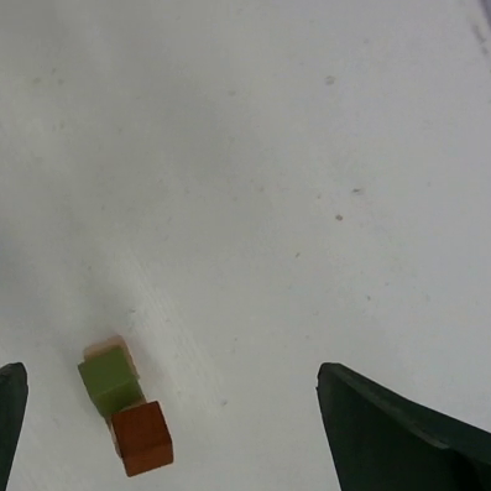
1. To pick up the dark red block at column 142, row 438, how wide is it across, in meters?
0.029 m.
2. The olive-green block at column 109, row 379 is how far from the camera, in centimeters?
28.7 cm.
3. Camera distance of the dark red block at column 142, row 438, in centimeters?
26.7 cm.
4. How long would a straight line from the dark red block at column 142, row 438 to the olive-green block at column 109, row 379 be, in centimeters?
4.2 cm.
